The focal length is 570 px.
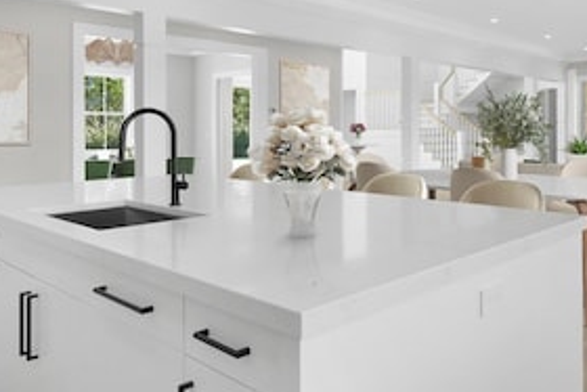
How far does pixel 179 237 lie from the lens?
1.57 meters

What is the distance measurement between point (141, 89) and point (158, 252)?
4.25 m

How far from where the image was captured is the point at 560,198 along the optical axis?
3112 millimetres

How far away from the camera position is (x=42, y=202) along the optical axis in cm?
238

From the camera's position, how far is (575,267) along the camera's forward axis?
173cm

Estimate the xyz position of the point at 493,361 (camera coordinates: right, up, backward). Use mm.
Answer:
(504, -408, -1410)

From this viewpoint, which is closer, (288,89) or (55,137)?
(55,137)

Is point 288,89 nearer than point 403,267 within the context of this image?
No

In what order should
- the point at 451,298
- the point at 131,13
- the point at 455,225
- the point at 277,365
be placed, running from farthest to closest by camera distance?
the point at 131,13 → the point at 455,225 → the point at 451,298 → the point at 277,365

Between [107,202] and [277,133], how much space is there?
3.60 ft

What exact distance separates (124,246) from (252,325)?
1.76 feet

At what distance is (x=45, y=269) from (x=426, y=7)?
249 inches

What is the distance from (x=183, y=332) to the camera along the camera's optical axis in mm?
1248

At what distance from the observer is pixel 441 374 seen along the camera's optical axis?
1.26m

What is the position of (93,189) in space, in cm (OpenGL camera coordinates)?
(-86, 5, -275)

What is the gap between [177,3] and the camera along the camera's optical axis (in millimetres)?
5517

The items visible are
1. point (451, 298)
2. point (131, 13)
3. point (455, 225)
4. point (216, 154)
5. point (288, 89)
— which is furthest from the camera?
point (216, 154)

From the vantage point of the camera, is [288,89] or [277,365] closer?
[277,365]

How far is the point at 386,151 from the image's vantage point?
31.5 feet

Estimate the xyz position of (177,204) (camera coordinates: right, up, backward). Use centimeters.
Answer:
(-41, -2, -226)

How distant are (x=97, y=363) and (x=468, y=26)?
310 inches

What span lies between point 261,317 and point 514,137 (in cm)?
331

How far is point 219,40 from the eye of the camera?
22.9 feet
